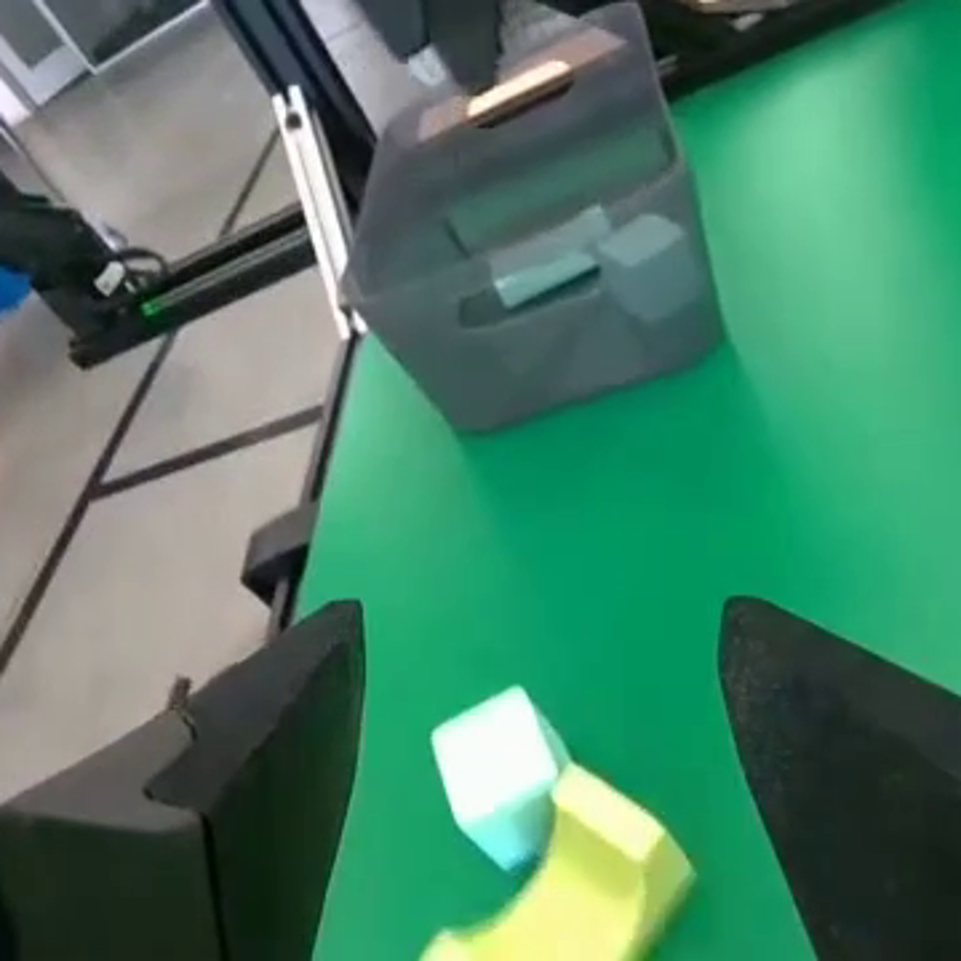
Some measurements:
> Am I to the right of the yellow block, meaning I should slide left?
no
> How far forward is the yellow block, measured from the fingertips along where the gripper points?
2.4 in
> Where is the yellow block vertically relative to where my hand is pointing, in the wrist camera image?
down 4.4 in
